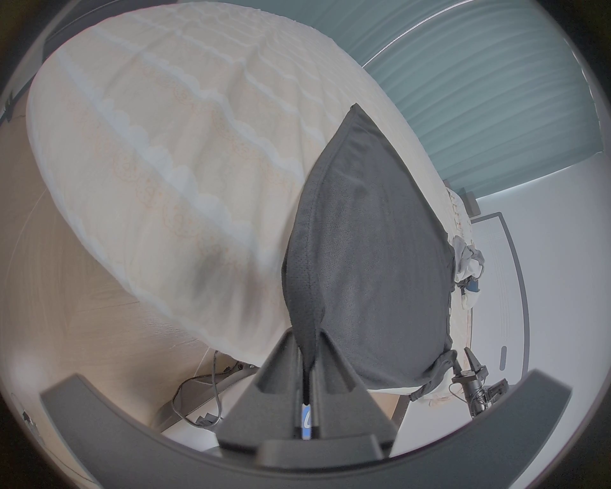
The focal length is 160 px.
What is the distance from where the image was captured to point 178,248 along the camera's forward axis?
0.266 ft

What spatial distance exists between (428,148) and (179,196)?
187.0 centimetres

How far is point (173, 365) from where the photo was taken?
32.5cm

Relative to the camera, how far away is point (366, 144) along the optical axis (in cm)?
23.1

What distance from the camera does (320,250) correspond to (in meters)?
0.138

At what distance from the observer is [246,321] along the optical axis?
0.102 m

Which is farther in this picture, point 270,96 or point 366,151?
point 366,151

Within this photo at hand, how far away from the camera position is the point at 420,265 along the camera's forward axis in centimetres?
26.4

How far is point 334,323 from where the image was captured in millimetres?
131

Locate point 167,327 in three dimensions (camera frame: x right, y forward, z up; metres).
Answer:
(-0.370, 0.339, -0.223)

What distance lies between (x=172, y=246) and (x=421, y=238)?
0.377m

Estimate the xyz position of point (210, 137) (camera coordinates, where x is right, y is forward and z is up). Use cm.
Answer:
(-7.1, 10.1, 8.1)

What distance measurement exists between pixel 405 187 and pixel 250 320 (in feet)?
1.119

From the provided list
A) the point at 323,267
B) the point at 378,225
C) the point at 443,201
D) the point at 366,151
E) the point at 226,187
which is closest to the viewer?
the point at 226,187

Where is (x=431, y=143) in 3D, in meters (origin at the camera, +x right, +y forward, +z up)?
(1.161, 1.132, 0.927)

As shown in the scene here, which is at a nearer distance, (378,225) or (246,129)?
(246,129)

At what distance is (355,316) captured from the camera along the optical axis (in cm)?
14.6

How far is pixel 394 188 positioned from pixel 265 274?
25.5cm

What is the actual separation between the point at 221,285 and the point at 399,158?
385 millimetres

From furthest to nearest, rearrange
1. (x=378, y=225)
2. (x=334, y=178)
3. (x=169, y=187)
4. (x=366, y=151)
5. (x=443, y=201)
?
1. (x=443, y=201)
2. (x=366, y=151)
3. (x=378, y=225)
4. (x=334, y=178)
5. (x=169, y=187)

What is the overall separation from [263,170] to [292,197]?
1.28 inches

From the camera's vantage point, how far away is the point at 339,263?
0.481 ft

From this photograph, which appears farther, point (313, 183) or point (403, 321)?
point (403, 321)
